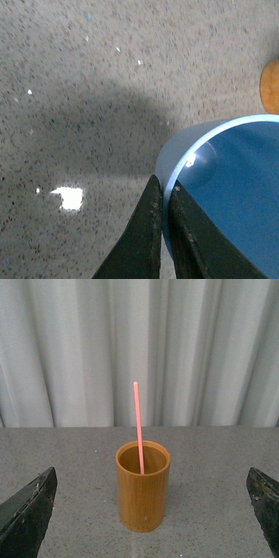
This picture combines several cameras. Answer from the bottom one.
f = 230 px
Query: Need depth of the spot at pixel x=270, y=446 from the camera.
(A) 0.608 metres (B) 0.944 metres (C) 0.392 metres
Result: A
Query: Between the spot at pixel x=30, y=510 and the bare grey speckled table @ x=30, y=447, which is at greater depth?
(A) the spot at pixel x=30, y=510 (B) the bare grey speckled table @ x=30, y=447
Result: B
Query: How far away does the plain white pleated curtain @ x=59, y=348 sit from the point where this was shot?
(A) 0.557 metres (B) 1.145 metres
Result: A
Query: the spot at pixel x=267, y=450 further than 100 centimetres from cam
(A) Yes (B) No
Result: B
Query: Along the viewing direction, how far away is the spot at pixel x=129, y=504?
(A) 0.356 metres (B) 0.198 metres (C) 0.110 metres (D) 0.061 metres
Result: A
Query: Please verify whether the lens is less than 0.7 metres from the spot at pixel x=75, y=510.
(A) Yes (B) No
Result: A
